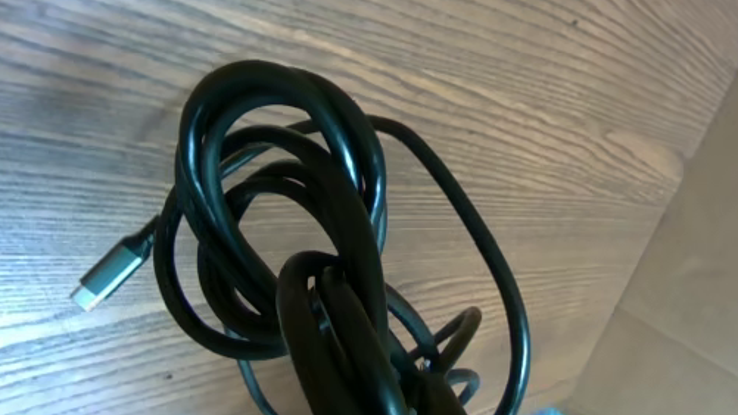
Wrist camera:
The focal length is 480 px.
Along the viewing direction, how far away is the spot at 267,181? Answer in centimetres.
From the lens, the spot at 267,181 is about 11.6 cm away.
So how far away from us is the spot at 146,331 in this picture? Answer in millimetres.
The camera is separated from the spot at 146,331 by 283 mm.
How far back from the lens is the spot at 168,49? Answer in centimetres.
The spot at 168,49 lies at roughly 22.9 cm from the camera.
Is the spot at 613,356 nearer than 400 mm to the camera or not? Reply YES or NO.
NO
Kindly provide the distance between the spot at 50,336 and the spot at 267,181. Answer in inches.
In the real scene, the spot at 50,336 and the spot at 267,181 are separated by 8.2 in, point to point.
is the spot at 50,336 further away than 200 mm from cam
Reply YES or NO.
YES
